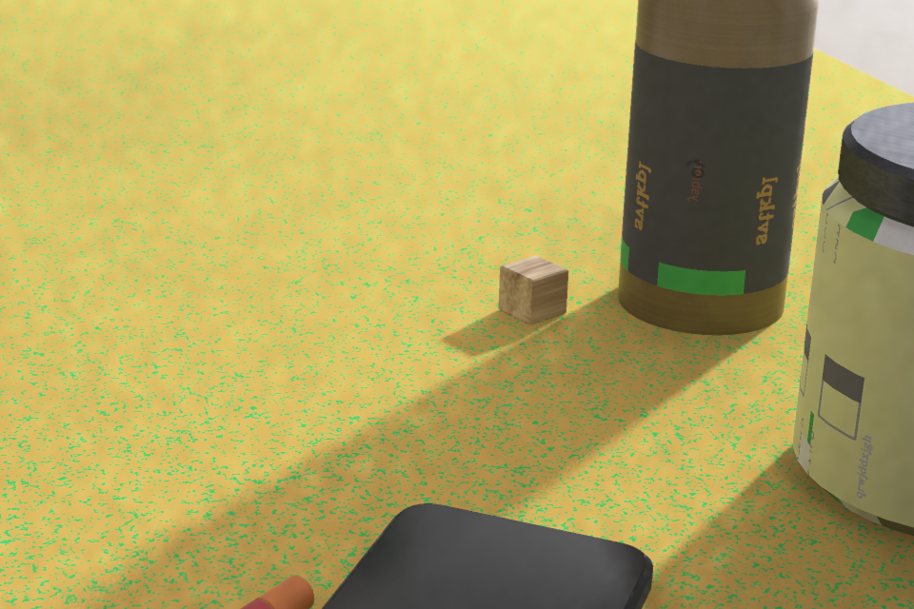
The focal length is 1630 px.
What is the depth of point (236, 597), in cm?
40.7
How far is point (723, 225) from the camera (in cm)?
54.3
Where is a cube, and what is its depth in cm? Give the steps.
Location: (533, 289)
Opposite edges: (499, 288), (566, 291)
Span in pixels = sqrt((566 - 499)^2 + (291 - 288)^2) = 67 px
True span ≈ 2.4 cm
Depth = focal length * true span / span in pixels = 1630 * 2.4 / 67 = 58.4 cm
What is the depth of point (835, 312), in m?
0.435
